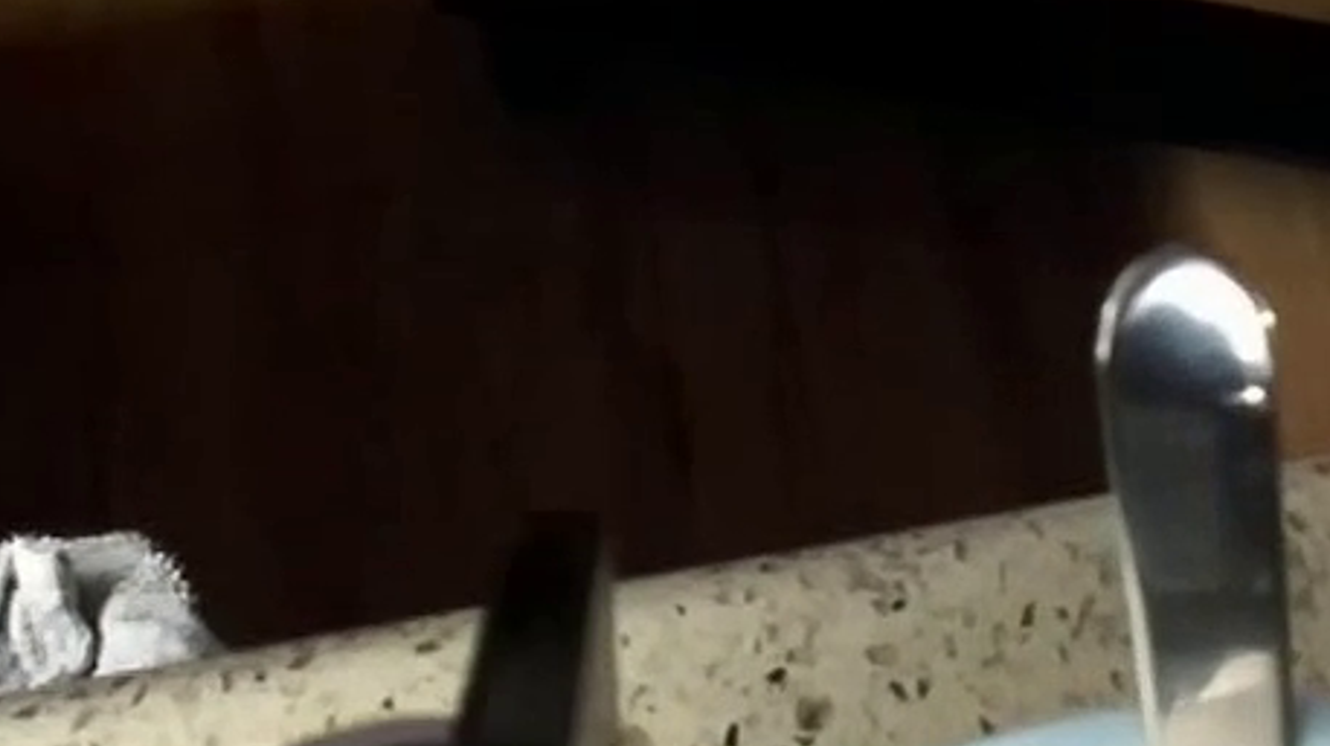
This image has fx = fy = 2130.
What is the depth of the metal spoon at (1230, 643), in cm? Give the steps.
Real size: about 1.2 cm
Opposite edges: (1135, 650), (1291, 640)
Apparent size = sqrt((1291 - 1135)^2 + (650 - 640)^2) = 156 px
Depth = focal length * real size / apparent size = 2130 * 1.2 / 156 = 16.4 cm
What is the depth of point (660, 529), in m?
1.134
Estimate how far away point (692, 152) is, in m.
1.212
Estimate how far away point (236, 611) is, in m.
1.122
